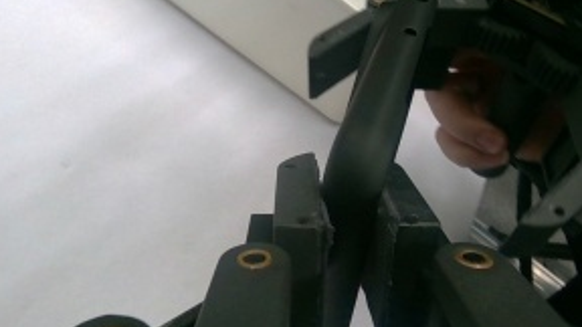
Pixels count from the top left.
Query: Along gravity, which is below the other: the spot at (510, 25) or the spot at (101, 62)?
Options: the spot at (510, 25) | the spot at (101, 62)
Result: the spot at (101, 62)
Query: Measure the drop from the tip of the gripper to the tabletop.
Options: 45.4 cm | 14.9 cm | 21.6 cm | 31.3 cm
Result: 14.9 cm
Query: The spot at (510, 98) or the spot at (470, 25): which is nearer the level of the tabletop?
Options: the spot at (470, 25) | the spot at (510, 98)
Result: the spot at (510, 98)
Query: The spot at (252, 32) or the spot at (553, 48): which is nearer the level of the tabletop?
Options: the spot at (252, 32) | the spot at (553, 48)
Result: the spot at (252, 32)
